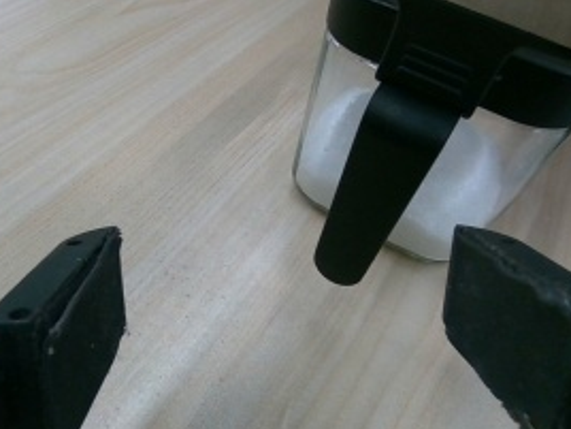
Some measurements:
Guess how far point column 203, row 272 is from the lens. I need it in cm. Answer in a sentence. Along the camera's viewing axis, point column 203, row 272 is 15.3 cm out.
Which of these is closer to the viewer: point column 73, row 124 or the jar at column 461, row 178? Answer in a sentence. Of the jar at column 461, row 178 and point column 73, row 124, the one nearer the lens is the jar at column 461, row 178.
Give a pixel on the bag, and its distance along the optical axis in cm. No bag in view, so I can't say.
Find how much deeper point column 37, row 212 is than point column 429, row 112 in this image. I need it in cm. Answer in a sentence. Along the optical axis, point column 37, row 212 lies beyond point column 429, row 112 by 5.2 cm.
